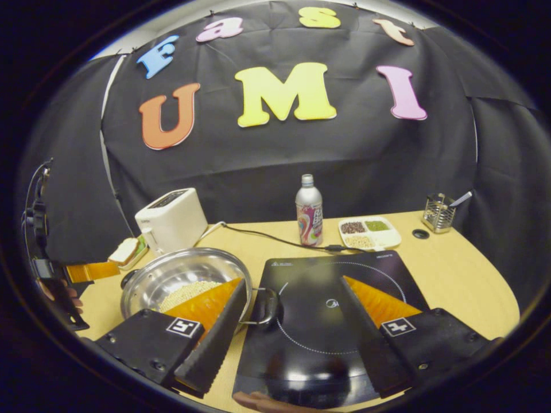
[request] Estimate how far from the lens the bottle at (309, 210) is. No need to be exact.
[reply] From where the picture was taken, the bottle at (309, 210) is about 42 cm away.
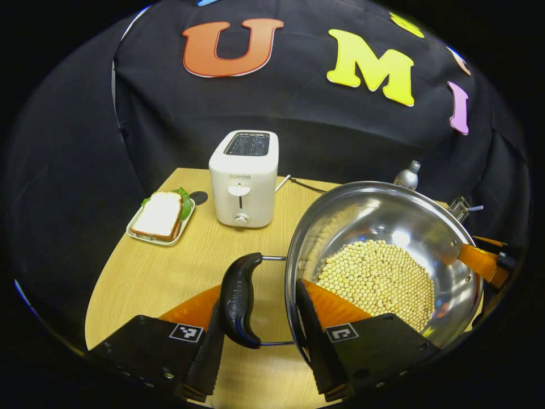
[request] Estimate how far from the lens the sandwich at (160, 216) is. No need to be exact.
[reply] From where the picture was taken, the sandwich at (160, 216) is about 32 cm away.
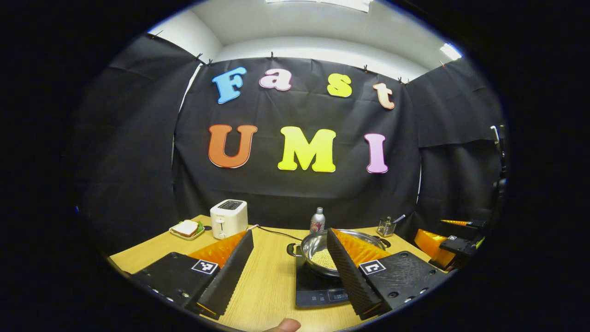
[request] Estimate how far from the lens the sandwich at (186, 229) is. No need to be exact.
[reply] From where the picture was taken, the sandwich at (186, 229) is about 45 cm away.
